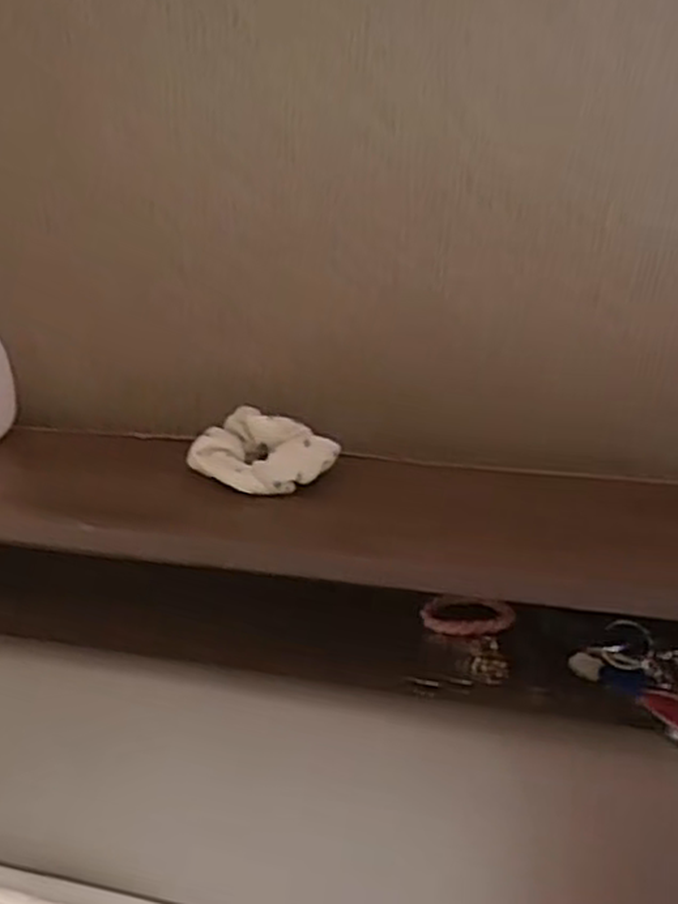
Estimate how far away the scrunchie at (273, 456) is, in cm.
52.1
